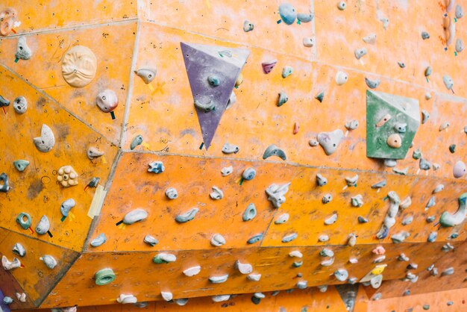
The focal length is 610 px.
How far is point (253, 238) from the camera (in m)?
3.629
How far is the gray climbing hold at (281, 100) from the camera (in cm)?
328.3
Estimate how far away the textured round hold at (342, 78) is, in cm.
350.0
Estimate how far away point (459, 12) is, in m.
4.270
